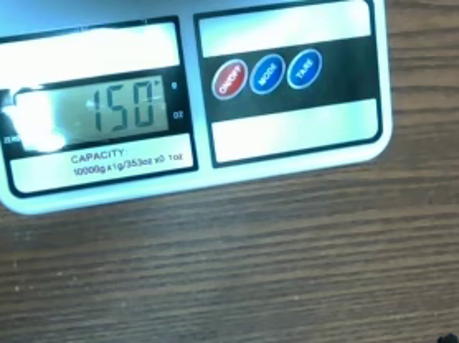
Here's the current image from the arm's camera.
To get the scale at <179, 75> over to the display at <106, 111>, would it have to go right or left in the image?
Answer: Left
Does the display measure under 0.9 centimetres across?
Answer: No
